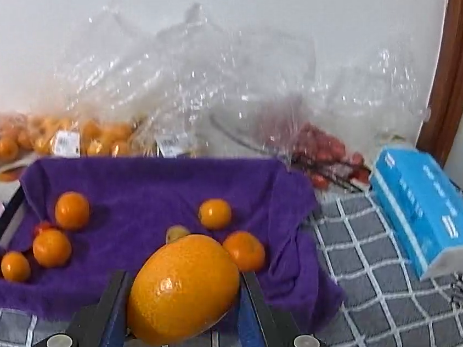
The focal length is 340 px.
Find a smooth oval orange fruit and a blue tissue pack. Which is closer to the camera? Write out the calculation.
Smooth oval orange fruit: pixel (187, 284), depth ≈ 10.0 cm
Blue tissue pack: pixel (440, 235), depth ≈ 25.9 cm
Comparison: 10.0 < 25.9
Closer: smooth oval orange fruit
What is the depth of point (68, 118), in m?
0.483
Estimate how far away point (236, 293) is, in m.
0.107
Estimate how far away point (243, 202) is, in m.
0.391
